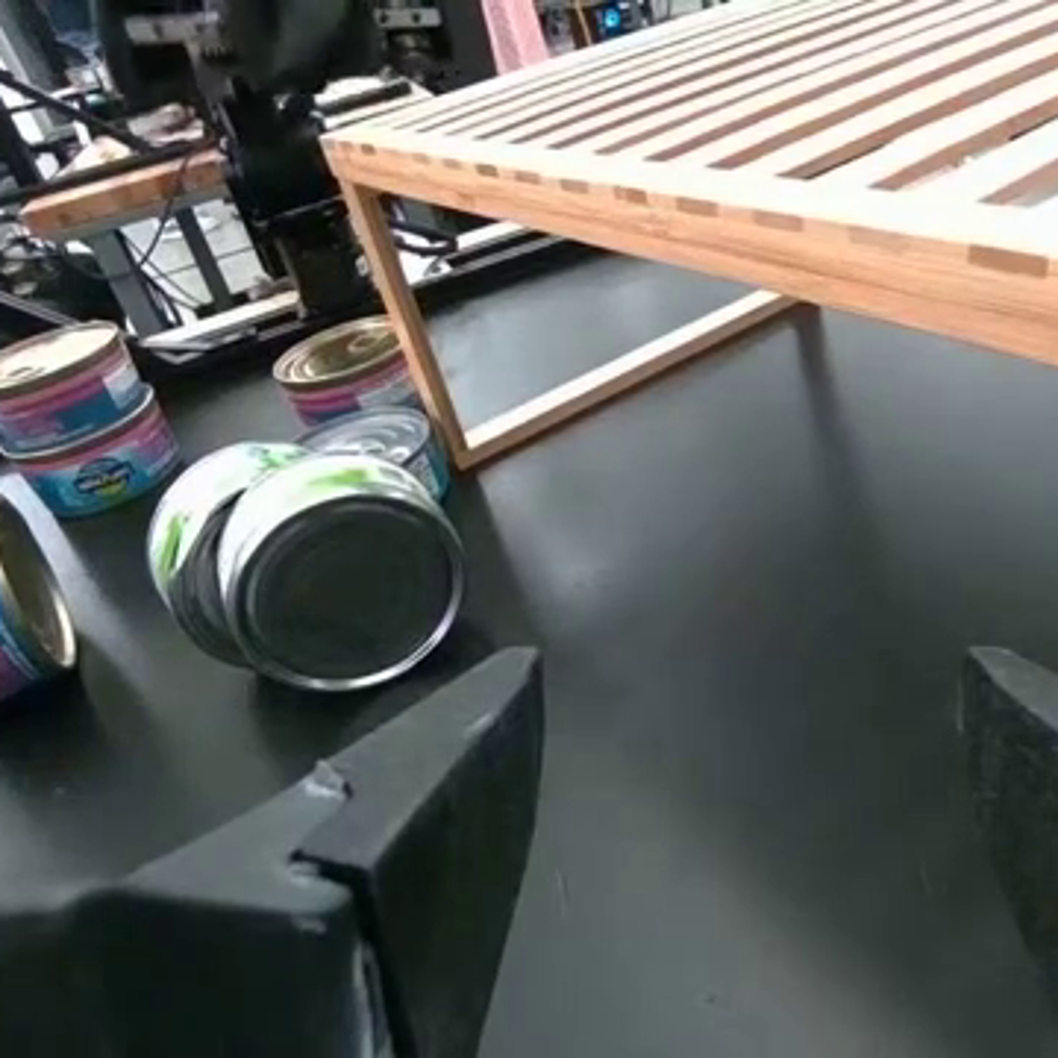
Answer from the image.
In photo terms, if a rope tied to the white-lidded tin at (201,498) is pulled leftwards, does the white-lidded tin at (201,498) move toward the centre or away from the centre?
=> away from the centre
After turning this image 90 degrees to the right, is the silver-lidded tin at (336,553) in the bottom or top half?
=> top
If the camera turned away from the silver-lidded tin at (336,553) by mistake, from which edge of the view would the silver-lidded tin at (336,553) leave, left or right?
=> left
